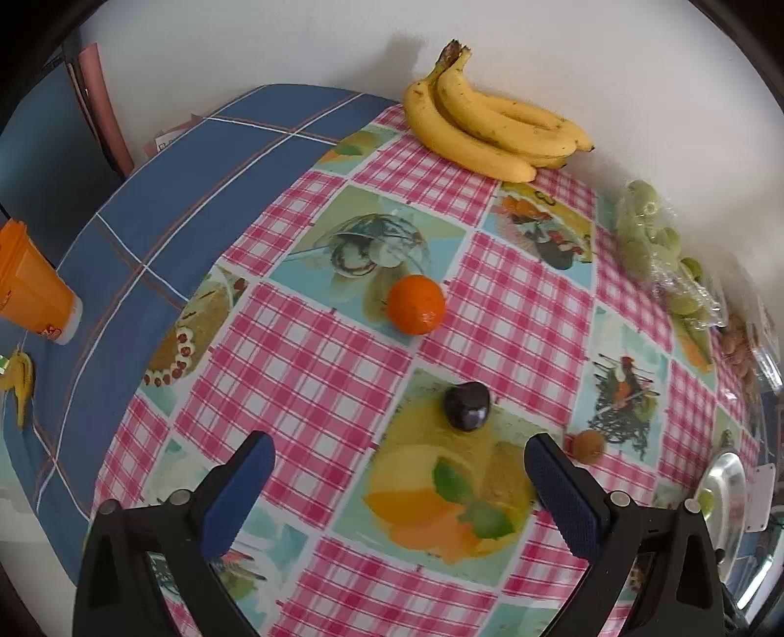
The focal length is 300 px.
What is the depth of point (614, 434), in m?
0.191
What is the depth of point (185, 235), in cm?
21.7
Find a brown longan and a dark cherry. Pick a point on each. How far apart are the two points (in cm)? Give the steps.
Brown longan: at (589, 445), depth: about 16.6 cm
Dark cherry: at (467, 405), depth: about 16.5 cm
Difference in the image plane: about 9.7 cm
Depth difference = 16.6 - 16.5 = 0.1 cm
Distance = sqrt(difference in the image plane^2 + depth difference^2) = sqrt(9.7^2 + 0.1^2) = 9.7 cm
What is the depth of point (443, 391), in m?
0.191
